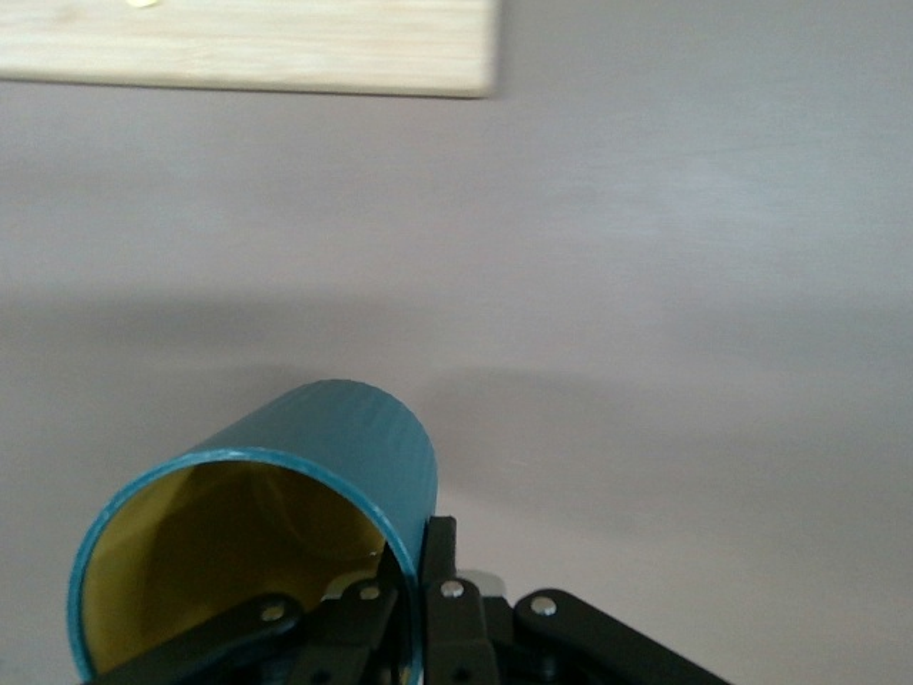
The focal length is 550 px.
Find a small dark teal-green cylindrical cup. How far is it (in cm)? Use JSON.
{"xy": [290, 503], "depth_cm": 21.7}
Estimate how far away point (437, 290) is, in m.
0.30
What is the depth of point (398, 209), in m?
0.29
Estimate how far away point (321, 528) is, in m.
0.22
